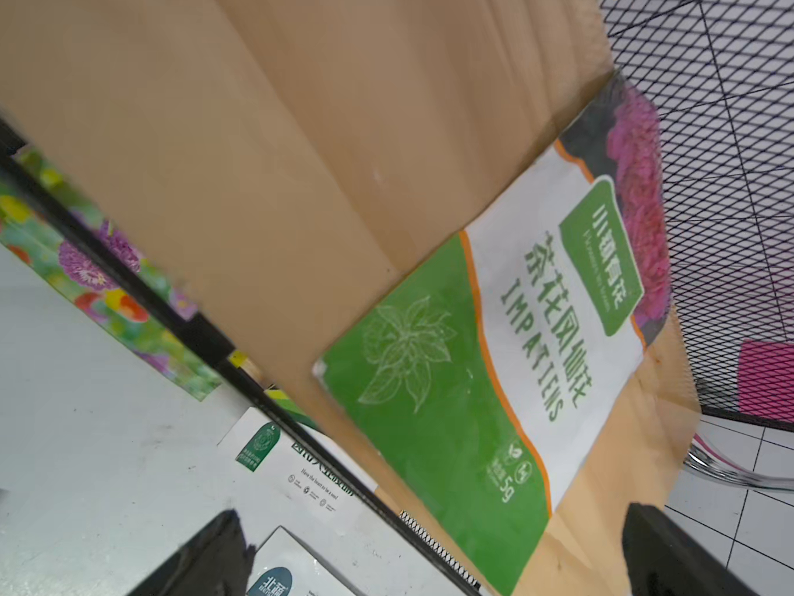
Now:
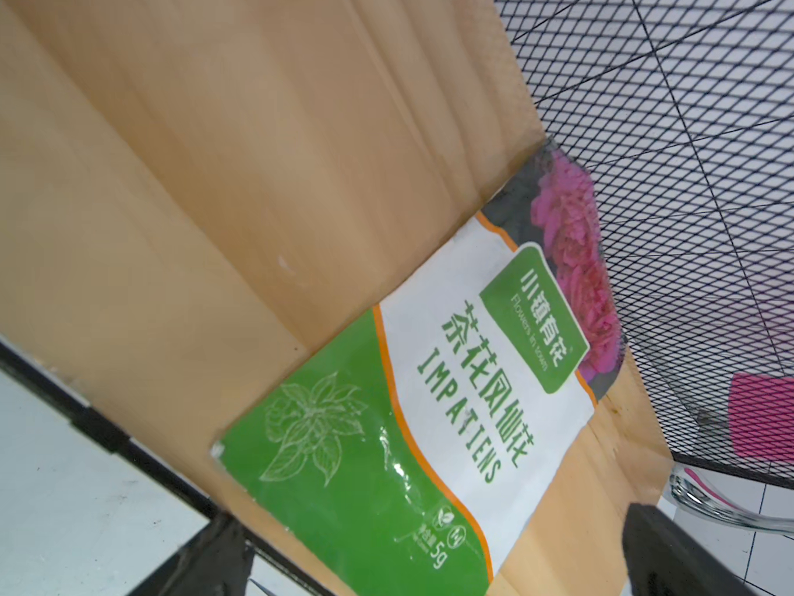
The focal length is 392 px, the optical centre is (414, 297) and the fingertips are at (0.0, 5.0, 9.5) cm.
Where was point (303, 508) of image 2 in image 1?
[394, 433]
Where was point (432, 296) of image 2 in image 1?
[517, 224]
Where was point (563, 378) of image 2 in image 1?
[621, 321]
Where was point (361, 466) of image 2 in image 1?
[447, 395]
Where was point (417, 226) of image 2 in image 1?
[500, 151]
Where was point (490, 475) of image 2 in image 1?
[554, 414]
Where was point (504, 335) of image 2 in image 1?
[575, 272]
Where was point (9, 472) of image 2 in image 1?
[48, 412]
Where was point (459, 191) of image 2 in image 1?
[536, 118]
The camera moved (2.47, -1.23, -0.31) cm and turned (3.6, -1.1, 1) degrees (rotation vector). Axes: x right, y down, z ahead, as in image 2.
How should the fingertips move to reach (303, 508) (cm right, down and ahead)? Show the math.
Match in image 1: (394, 433)
Lens distortion: small
Corrected for the turn = (394, 433) rotated by (-3.6, 1.1, -1) degrees = (404, 461)
Parallax in x = 404 - 303 = 101 px
Pixels from centre = 404 - 414 = -10 px
Depth = (focal length * move right - pixels from centre * move ahead) / parallax = (392 * 2.47 - (-10) * (-0.31)) / 101 = (968.24 - 3.1) / 101 = 965.14 / 101 = 9.6 cm
Right of the camera ≈ -2.7 cm
Down from the camera ≈ 4.8 cm
From the fingertips = (right, down, depth) - fingertips = (-2.7, 4.8, 9.6) - (0.0, 5.0, 9.5) = (-2.7, -0.2, 0.1) cm
Would closing now pinch that exact spot? maybe
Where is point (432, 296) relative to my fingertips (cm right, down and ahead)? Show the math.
Match in image 1: (517, 224)
Lens distortion: small
Corrected for the turn = (517, 224) rotated by (-3.6, 1.1, -1) degrees = (523, 247)
Parallax in x = 523 - 432 = 91 px
Pixels from centre = 523 - 414 = 109 px
Depth = (focal length * move right - pixels from centre * move ahead) / parallax = (392 * 2.47 - 109 * (-0.31)) / 91 = (968.24 - (-33.79)) / 91 = 1002.03 / 91 = 11.0 cm
Right of the camera = (x - centre x) * depth / focal length = (432 - 414) * 11.0 / 392 = 0.5 cm
Down from the camera = (y - centre y) * depth / focal length = (296 - 297) * 11.0 / 392 = 0.0 cm
From the fingertips = (right, down, depth) - fingertips = (0.5, 0.0, 11.0) - (0.0, 5.0, 9.5) = (0.5, -5.0, 1.5) cm
Would closing now pinch that exact spot? no
